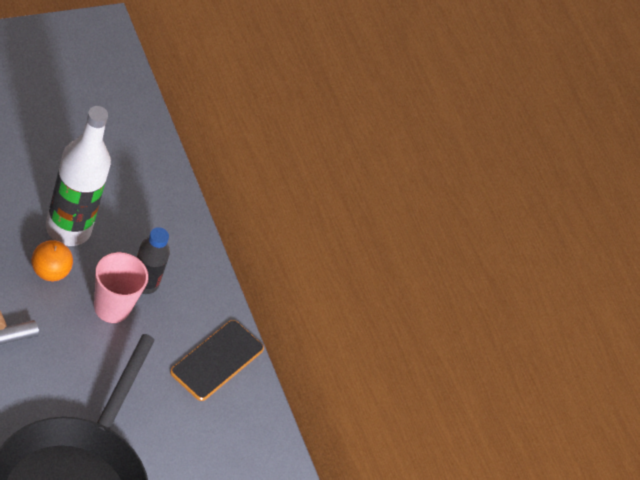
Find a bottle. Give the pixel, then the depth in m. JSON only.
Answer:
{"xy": [154, 257], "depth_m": 3.404}

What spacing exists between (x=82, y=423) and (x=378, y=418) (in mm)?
1367

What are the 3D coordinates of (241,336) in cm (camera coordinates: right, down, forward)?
(-12.6, 15.5, 347.0)

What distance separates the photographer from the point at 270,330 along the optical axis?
4606 millimetres

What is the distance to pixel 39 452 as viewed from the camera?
3266mm

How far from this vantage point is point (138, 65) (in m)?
3.751

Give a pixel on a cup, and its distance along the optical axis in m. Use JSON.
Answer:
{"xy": [118, 286], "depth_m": 3.452}

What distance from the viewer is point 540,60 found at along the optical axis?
5.252 meters

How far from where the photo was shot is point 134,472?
10.685 feet

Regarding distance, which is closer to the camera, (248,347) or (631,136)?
(248,347)

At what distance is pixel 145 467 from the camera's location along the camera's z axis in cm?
330.0

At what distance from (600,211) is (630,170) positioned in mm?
161

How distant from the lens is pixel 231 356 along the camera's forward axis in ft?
11.299

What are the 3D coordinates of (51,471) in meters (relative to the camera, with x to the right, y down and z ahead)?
(-0.404, 0.348, 3.253)

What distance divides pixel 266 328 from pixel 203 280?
1.091 metres

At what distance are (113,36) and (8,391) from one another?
0.753 m

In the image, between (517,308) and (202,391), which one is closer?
(202,391)

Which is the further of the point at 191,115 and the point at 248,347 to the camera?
the point at 191,115

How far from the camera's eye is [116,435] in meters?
3.268
